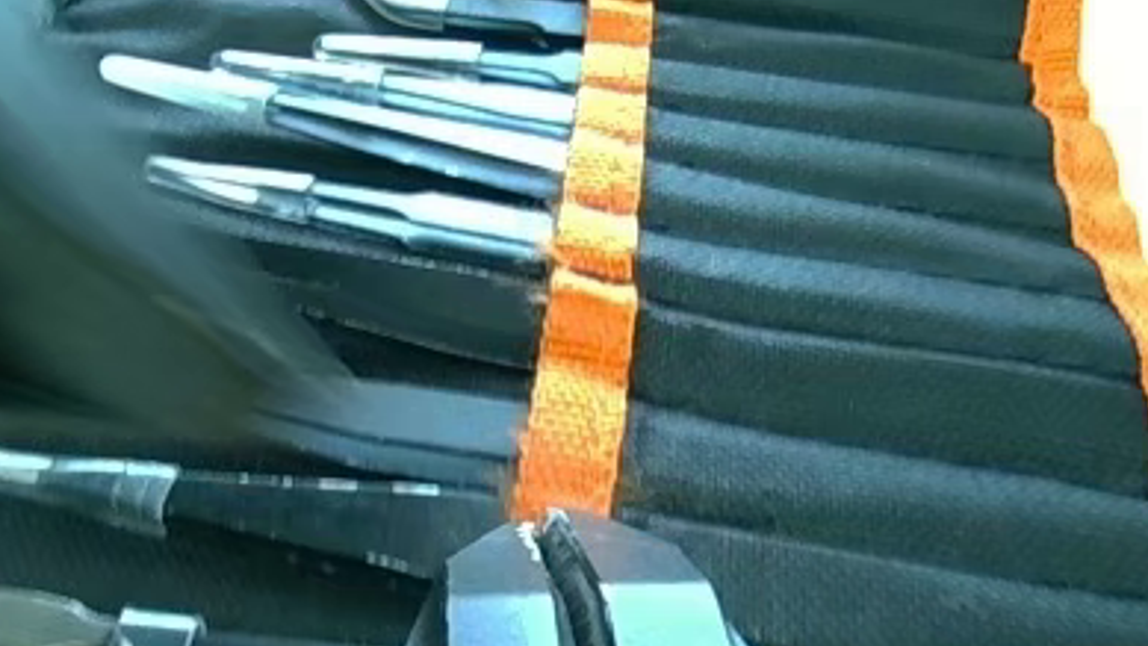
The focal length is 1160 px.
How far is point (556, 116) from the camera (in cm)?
16.6
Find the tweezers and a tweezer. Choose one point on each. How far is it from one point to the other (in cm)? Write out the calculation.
Tweezers: pixel (411, 54), depth: about 17.4 cm
Tweezer: pixel (509, 160), depth: about 15.6 cm
Gap across the image: about 2.5 cm
Depth gap = 17.4 - 15.6 = 1.8 cm
Distance = sqrt(gap across the image^2 + depth gap^2) = sqrt(2.5^2 + 1.8^2) = 3.1 cm
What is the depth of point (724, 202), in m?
0.157
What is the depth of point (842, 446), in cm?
12.8
